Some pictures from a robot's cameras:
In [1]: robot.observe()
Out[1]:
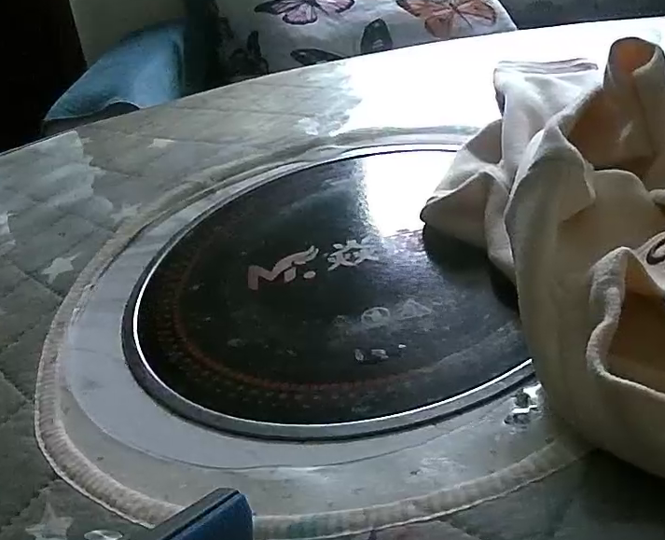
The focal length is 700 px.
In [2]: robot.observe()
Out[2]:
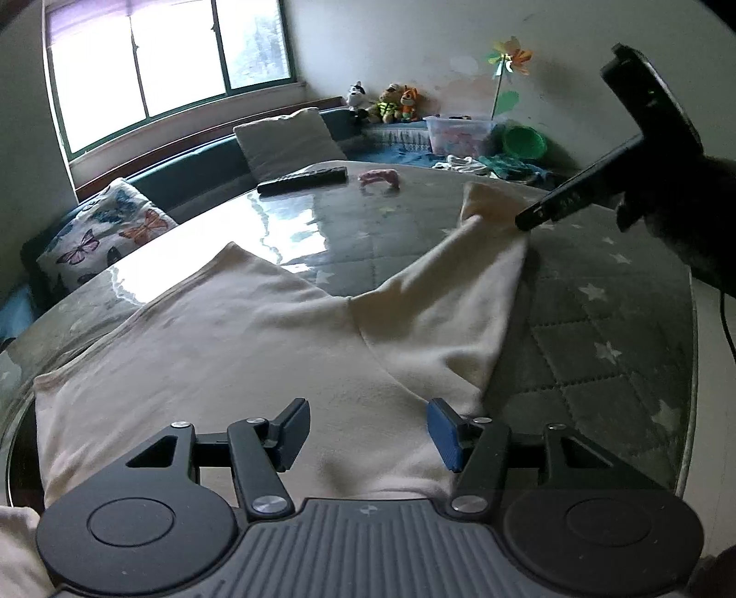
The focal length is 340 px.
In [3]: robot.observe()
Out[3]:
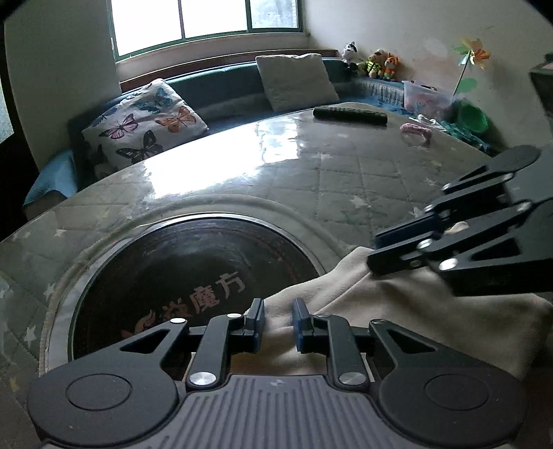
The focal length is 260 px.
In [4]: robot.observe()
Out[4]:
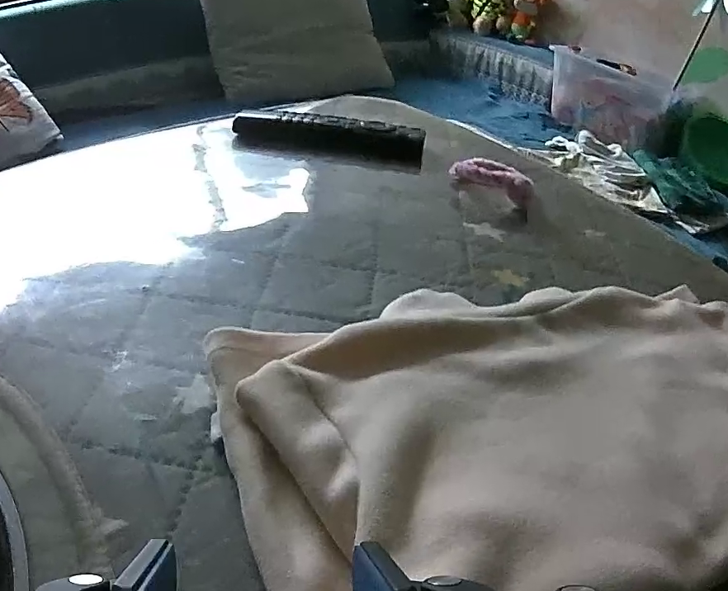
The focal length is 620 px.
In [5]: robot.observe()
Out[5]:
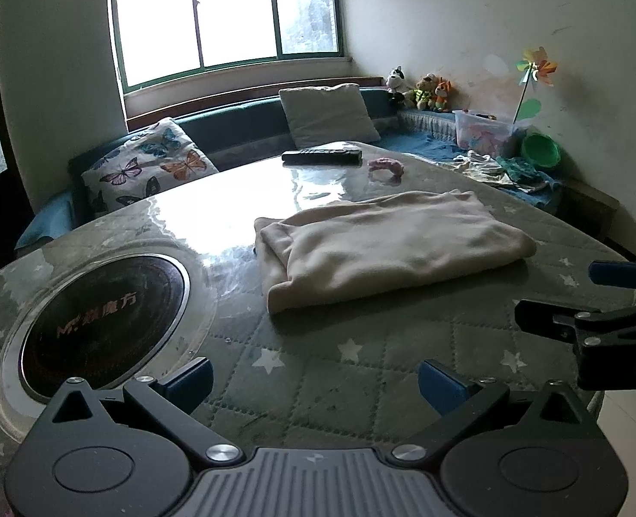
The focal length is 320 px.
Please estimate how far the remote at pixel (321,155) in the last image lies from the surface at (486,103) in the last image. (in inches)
Estimated: 70.1 in.
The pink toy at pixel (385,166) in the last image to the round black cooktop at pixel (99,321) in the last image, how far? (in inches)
roughly 19.7 in
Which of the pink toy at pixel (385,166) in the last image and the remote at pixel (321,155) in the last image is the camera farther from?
My answer is the remote.
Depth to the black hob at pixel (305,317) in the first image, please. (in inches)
It's roughly 11.9 in from the lens.
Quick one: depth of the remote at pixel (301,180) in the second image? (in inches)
Looks like 22.1 in.
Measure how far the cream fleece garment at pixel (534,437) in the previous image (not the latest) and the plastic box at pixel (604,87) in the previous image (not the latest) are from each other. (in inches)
About 68.6 in, straight-line.
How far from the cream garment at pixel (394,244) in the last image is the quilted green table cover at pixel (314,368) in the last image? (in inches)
I get 5.8 in.
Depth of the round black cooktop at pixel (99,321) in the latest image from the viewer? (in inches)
Close to 11.1 in.
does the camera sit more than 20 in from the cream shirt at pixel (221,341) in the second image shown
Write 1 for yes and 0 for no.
0
